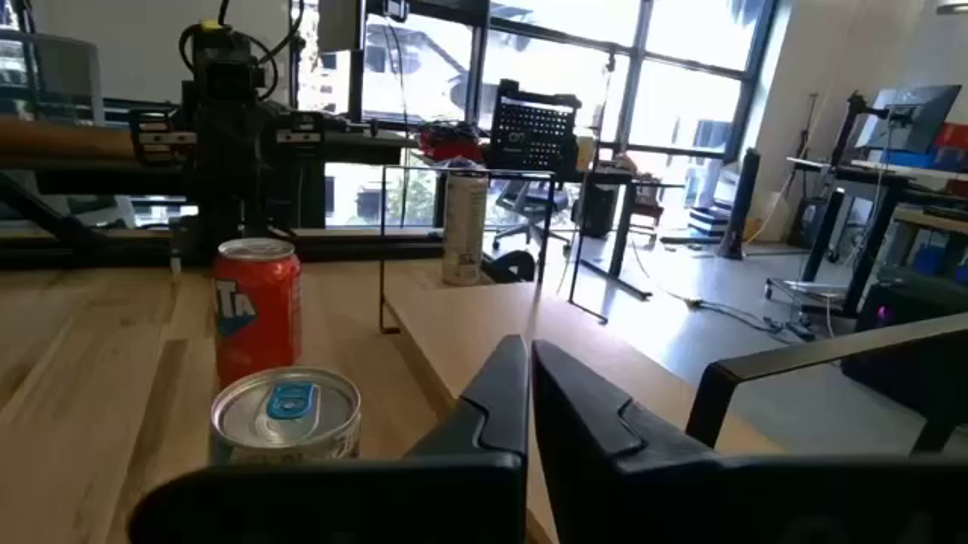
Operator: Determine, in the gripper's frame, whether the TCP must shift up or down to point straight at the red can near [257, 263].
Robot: down
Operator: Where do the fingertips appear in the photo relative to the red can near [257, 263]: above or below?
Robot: below
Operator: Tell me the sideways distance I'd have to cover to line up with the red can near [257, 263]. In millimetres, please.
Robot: left by 180 millimetres
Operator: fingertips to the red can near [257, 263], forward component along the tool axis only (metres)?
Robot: approx. 0.23 metres
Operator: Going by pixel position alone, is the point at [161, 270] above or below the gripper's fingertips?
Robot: above
